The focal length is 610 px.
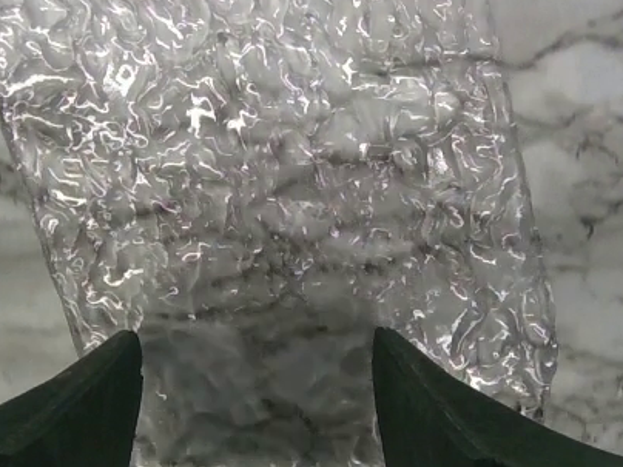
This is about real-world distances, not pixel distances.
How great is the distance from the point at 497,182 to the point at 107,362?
0.325 feet

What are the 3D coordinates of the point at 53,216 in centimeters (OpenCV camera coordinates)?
(-6.5, -0.4, 14.9)

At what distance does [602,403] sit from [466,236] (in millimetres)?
57

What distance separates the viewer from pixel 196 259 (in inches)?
5.94

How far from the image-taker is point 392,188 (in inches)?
5.88

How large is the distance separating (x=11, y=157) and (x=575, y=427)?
6.30 inches

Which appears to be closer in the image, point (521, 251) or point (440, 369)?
point (440, 369)

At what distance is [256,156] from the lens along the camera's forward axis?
0.15m

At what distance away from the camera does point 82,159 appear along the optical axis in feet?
0.48

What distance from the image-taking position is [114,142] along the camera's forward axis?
0.482ft

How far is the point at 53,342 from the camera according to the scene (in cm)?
15.3

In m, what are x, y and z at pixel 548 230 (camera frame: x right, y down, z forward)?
(0.058, -0.001, 0.151)

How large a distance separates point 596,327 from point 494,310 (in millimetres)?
26

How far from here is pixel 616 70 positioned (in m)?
0.15

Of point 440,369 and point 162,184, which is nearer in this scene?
point 440,369

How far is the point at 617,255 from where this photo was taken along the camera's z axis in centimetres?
15.2

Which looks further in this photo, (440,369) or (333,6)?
(333,6)

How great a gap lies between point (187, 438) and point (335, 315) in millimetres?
52

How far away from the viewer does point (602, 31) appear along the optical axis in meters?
0.15

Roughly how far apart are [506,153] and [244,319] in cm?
7.6

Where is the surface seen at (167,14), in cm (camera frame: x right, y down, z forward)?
(-3.4, -5.2, 14.4)
